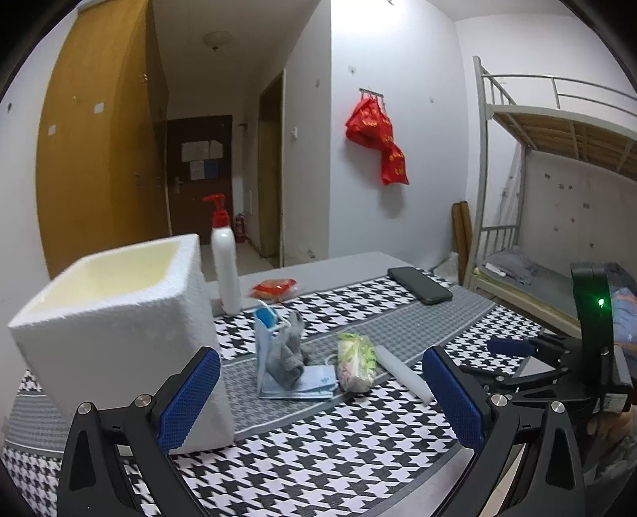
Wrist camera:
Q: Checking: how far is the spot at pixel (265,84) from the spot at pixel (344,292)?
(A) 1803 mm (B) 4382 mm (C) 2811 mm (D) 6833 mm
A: C
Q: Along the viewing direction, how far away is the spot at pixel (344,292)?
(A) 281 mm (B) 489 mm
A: B
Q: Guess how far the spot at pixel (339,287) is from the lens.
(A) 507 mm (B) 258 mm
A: A
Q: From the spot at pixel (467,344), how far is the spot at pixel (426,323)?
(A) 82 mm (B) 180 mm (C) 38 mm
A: A
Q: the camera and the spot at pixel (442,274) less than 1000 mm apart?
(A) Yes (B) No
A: B
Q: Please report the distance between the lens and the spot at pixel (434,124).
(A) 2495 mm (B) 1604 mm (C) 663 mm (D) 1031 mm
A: B
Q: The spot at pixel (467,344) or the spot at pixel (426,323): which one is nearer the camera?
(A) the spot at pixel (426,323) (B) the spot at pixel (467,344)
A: B
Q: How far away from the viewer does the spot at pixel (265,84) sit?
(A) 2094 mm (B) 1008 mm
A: A
